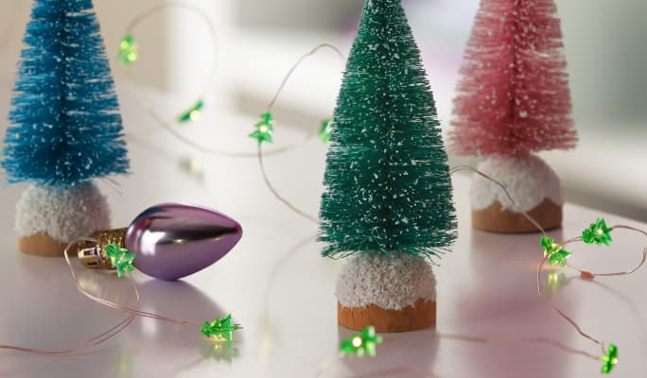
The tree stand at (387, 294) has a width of 3.1 cm.
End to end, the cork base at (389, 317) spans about 3.1 cm.
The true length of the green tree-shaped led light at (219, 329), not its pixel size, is 1.3 cm.
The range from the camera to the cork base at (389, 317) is 45.8 cm.
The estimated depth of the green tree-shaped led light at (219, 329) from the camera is 45.6 cm.
